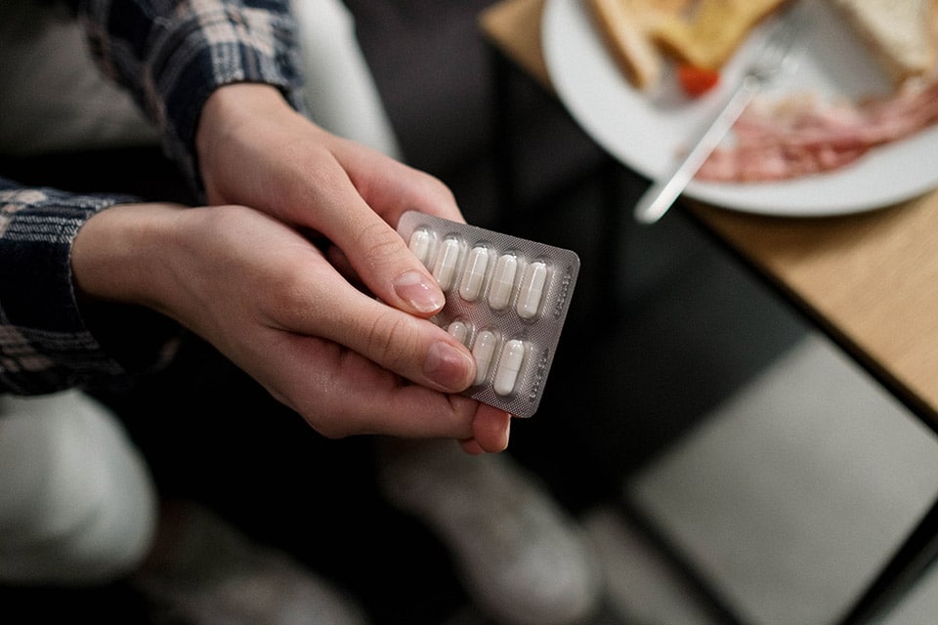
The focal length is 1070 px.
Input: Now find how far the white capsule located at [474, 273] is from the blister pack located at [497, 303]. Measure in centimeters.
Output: 1.3
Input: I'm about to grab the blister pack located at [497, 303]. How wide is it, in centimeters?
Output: 5.0
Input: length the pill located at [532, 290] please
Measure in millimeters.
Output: 20
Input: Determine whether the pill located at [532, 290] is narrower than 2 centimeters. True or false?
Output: True.
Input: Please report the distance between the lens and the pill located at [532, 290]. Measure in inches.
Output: 14.1
